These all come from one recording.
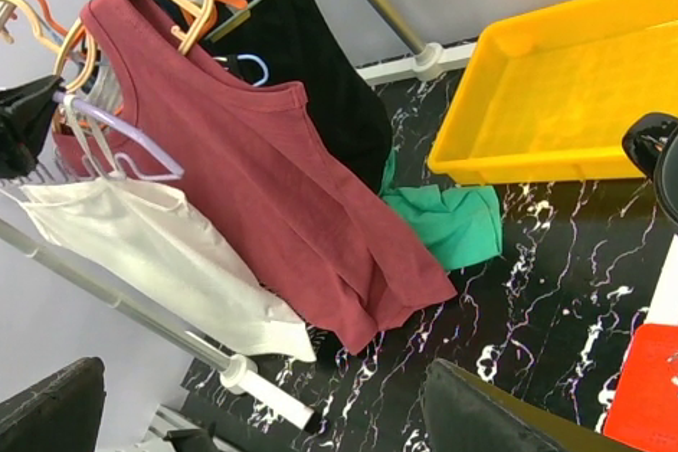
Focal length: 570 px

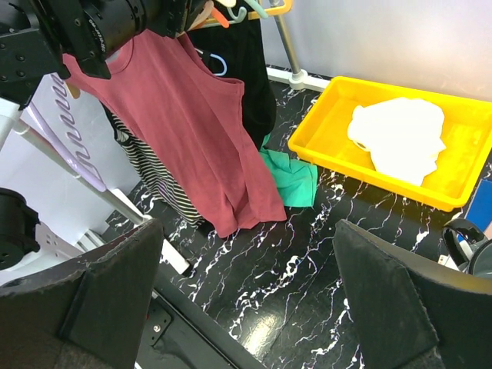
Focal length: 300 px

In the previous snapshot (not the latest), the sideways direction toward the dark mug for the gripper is right.
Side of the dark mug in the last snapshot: right.
